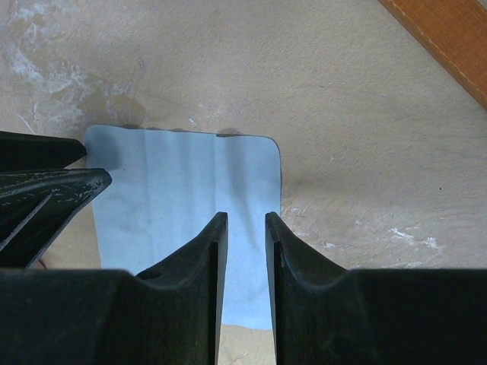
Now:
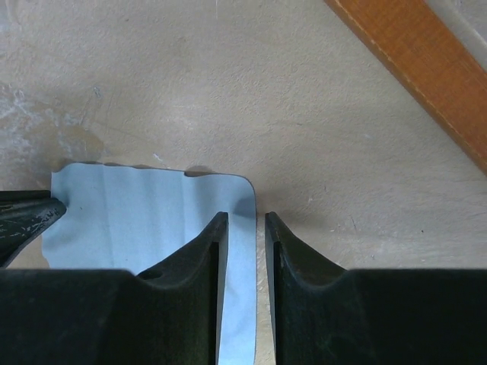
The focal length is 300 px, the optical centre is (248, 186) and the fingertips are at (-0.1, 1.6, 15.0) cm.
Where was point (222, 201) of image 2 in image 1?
[249, 161]
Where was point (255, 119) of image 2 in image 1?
[280, 83]
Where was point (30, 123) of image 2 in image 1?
[83, 94]
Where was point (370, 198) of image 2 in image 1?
[389, 156]
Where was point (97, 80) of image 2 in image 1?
[142, 52]
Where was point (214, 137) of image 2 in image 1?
[243, 101]
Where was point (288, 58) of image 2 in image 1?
[311, 24]
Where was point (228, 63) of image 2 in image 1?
[257, 32]
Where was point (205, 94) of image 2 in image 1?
[236, 61]
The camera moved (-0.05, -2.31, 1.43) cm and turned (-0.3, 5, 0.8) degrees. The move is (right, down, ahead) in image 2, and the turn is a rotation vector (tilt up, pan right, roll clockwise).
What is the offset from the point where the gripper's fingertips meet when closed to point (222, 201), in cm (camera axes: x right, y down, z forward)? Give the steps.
Same point in image 1: (249, 161)
Lens distortion: small
With the camera's turn undone = (249, 161) rotated by (0.3, -5, -0.8) degrees = (222, 159)
Parallax in y = 159 - 201 = -42 px
Pixels from centre = 159 - 186 = -27 px
Depth = (focal length · move down - pixels from centre · move ahead) / parallax = (300 · (-2.31) - (-27) · 1.43) / (-42) = (-693 - (-38.61)) / (-42) = -654.39 / (-42) = 15.6 cm
Right of the camera = (x - centre x) · depth / focal length = (222 - 248) · 15.6 / 300 = -1.4 cm
Down from the camera = (y - centre y) · depth / focal length = (201 - 186) · 15.6 / 300 = 0.8 cm
From the fingertips = (right, down, depth) - fingertips = (-1.4, 0.8, 15.6) - (-0.1, 1.6, 15.0) = (-1.3, -0.8, 0.6) cm
Would the fingertips close on that exact spot? maybe
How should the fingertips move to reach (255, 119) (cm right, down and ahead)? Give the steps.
Same point in image 1: (280, 83)
Lens distortion: small
With the camera's turn undone = (280, 83) rotated by (0.3, -5, -0.8) degrees = (252, 82)
Parallax in y = 82 - 119 = -37 px
Pixels from centre = 82 - 186 = -104 px
Depth = (focal length · move down - pixels from centre · move ahead) / parallax = (300 · (-2.31) - (-104) · 1.43) / (-37) = (-693 - (-148.72)) / (-37) = -544.28 / (-37) = 14.7 cm
Right of the camera = (x - centre x) · depth / focal length = (255 - 248) · 14.7 / 300 = 0.3 cm
Down from the camera = (y - centre y) · depth / focal length = (119 - 186) · 14.7 / 300 = -3.3 cm
From the fingertips = (right, down, depth) - fingertips = (0.3, -3.3, 14.7) - (-0.1, 1.6, 15.0) = (0.4, -4.9, -0.3) cm
Would the fingertips close on that exact spot? no
